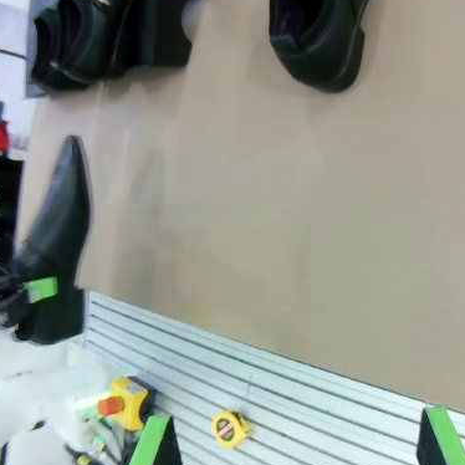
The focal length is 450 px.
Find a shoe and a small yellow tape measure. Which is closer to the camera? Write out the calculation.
Shoe: at (317, 37), depth ≈ 36.9 cm
Small yellow tape measure: at (231, 429), depth ≈ 69.6 cm
Comparison: 36.9 < 69.6
Closer to the camera: shoe
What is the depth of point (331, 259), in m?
0.459
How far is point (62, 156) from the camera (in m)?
0.480
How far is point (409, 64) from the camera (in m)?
0.400
